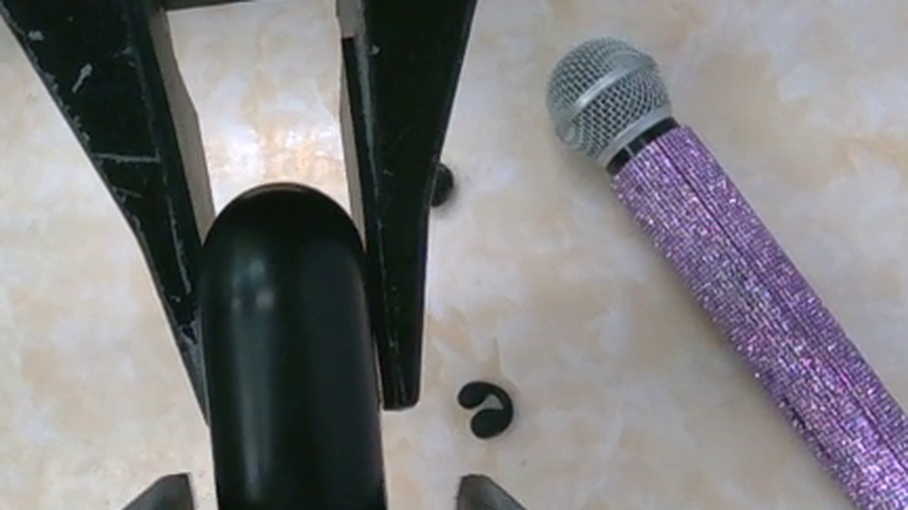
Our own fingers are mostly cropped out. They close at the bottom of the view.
Compared with the fingertips, the purple glitter microphone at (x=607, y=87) sits off to the side by 4.4 inches to the right.
The remaining forward travel before the fingers are even with the purple glitter microphone is 10.1 inches.
